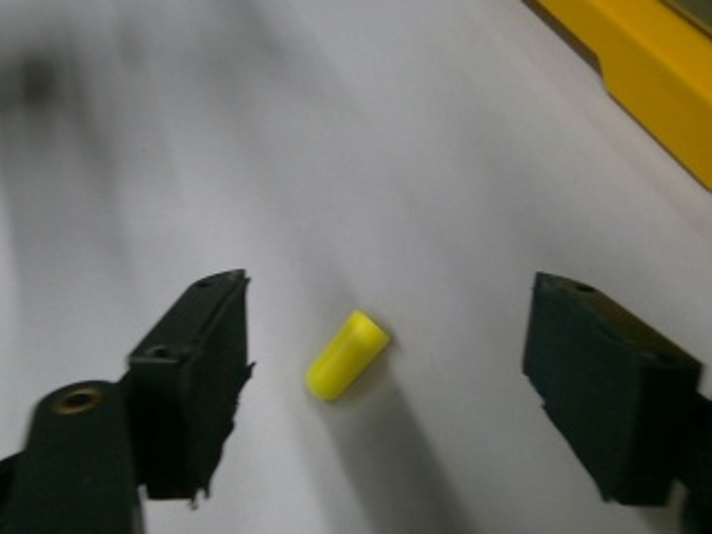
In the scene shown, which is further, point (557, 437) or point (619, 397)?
point (557, 437)

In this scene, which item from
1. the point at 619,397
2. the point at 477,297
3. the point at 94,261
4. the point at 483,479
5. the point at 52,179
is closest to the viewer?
the point at 619,397

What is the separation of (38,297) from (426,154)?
142 millimetres

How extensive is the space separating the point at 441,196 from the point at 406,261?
26 mm

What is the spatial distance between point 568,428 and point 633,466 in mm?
16

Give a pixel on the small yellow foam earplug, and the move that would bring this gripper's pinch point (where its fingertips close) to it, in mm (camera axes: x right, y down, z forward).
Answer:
(348, 357), offset (-7, 17, 15)

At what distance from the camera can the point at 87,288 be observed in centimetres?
16.2

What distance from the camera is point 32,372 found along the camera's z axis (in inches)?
5.92

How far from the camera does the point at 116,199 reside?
17.8cm

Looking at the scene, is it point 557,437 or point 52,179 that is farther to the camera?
point 52,179

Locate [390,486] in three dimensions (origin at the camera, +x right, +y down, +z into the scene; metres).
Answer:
(0.009, 0.055, 0.122)

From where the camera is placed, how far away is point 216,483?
128mm

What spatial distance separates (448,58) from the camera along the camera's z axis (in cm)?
18.4

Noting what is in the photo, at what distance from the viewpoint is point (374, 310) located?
144mm

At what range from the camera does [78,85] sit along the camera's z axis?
210 mm

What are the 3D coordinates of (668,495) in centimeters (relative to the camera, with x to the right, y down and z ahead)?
(4.4, 3.2, 6.9)

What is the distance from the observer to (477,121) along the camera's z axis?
0.17 meters

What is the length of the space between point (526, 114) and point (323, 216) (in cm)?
7.8
